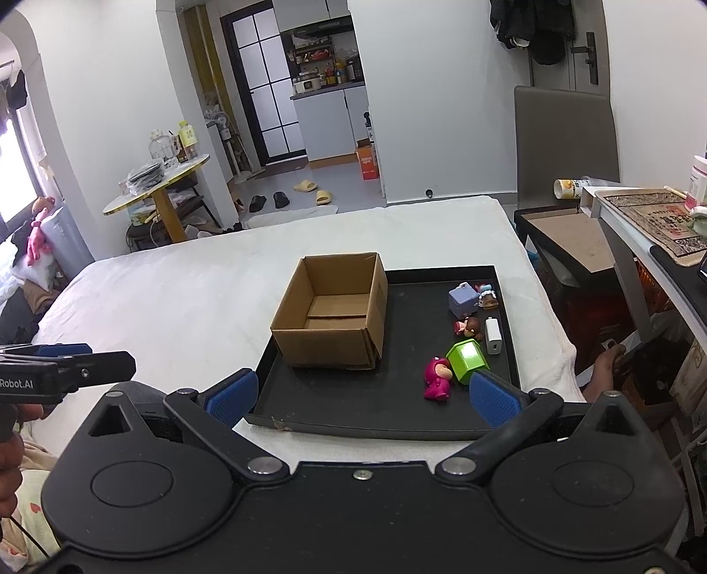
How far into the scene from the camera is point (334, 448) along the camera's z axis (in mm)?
422

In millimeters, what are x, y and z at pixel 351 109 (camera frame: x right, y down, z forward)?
(-94, -1604, 2587)

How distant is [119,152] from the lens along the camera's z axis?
1.509 m

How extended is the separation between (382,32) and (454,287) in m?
1.499

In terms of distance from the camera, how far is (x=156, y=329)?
2.383 feet

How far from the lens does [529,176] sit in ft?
2.872

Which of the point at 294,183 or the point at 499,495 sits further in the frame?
the point at 294,183

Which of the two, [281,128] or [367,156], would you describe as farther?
[281,128]

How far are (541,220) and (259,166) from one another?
10.891ft

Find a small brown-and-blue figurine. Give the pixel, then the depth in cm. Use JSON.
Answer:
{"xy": [488, 298], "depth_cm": 56.1}

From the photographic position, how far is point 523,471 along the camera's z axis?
5.1 centimetres

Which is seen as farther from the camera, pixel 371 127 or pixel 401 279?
pixel 371 127

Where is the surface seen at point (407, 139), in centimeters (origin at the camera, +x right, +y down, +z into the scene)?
(25.2, -85.7, 170.5)

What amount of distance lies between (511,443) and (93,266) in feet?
5.906

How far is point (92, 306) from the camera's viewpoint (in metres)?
0.914

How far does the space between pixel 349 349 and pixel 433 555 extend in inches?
17.55

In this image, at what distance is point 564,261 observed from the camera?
0.621 meters

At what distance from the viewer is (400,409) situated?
45.1cm
